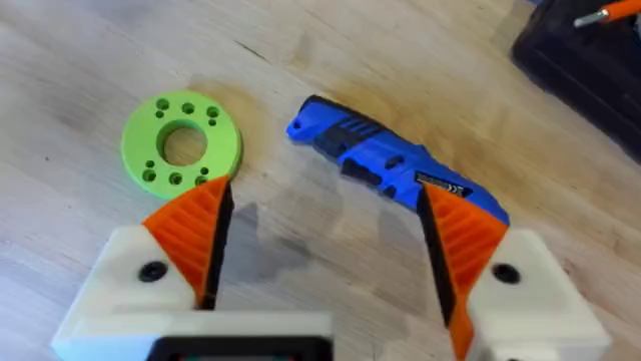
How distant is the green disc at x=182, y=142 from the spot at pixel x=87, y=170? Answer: Roughly 75 mm
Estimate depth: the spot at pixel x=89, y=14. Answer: Roughly 312 mm
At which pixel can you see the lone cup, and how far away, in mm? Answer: Not in the image
